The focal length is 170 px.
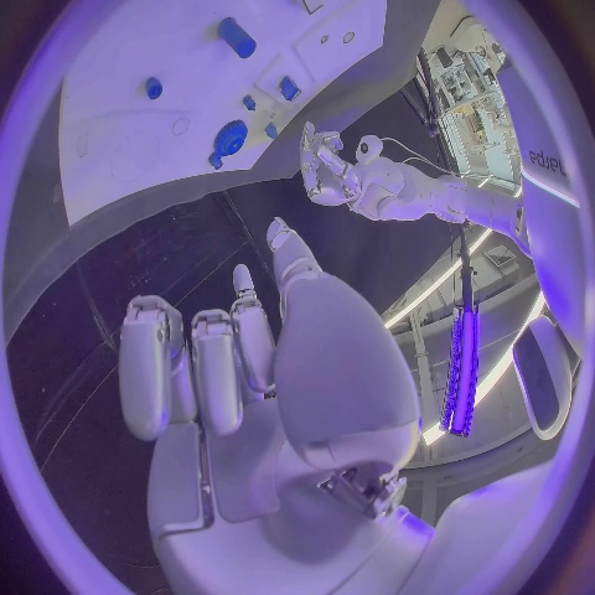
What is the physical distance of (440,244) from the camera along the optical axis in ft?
3.54

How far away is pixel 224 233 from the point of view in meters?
0.78

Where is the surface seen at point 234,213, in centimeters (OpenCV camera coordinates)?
(-29.6, -34.2, 79.4)

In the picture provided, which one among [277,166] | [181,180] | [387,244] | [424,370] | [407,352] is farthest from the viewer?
[407,352]

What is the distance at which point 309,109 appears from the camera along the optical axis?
29.6 cm

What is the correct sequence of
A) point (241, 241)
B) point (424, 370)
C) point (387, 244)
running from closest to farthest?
point (241, 241) → point (387, 244) → point (424, 370)

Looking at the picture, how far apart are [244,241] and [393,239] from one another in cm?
99.3

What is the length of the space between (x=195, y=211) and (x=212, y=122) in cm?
62.2

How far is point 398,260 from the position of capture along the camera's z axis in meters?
1.10

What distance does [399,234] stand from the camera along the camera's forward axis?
1.03 meters

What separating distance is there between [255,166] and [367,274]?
0.98 m

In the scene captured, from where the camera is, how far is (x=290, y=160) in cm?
55.2

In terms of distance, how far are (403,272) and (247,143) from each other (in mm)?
1290

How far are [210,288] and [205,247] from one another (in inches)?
6.40

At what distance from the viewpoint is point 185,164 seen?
0.20 m

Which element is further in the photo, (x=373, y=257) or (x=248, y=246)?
(x=373, y=257)

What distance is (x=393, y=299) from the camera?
1219 millimetres

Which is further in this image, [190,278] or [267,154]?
[190,278]

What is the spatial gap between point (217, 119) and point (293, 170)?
586 mm

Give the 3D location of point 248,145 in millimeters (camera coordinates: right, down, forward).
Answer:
(-93, -257, 293)

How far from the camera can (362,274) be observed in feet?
3.72

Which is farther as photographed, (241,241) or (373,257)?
(373,257)

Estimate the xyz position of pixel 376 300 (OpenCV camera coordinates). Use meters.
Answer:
(0.655, 0.024, 1.215)
